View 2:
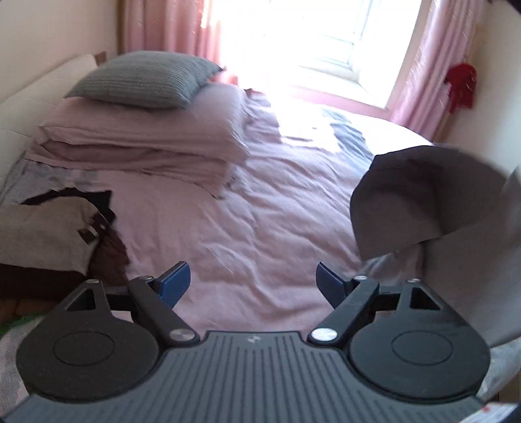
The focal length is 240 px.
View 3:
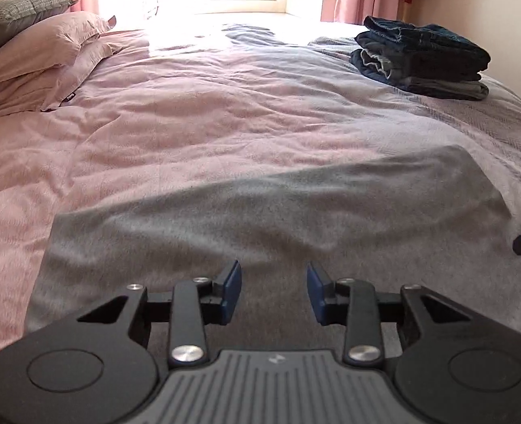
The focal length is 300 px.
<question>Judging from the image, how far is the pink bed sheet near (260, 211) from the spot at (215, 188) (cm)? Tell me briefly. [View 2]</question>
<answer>About 13.3 centimetres apart.</answer>
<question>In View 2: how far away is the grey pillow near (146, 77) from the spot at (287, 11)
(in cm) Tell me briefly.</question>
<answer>roughly 210.1 centimetres</answer>
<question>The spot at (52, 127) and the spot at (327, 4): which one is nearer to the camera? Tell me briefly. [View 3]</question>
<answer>Closer: the spot at (52, 127)</answer>
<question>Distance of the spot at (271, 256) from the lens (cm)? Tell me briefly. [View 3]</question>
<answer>Roughly 20.2 centimetres from the viewpoint.</answer>
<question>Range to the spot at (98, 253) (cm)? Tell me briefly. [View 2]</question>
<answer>42.8 centimetres from the camera.</answer>
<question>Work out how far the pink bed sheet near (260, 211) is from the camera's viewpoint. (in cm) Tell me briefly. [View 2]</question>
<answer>The depth is 62.8 centimetres.</answer>
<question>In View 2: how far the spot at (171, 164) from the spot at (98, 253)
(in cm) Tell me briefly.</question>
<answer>Approximately 31.5 centimetres.</answer>
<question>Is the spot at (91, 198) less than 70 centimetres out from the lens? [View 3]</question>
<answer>Yes</answer>
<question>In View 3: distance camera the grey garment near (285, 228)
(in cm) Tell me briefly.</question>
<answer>I'd estimate 21.7 centimetres.</answer>
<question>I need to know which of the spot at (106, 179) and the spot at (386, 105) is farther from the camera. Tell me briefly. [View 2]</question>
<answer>Probably the spot at (386, 105).</answer>
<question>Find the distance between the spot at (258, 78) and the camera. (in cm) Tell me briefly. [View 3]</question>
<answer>56.5 centimetres or so.</answer>
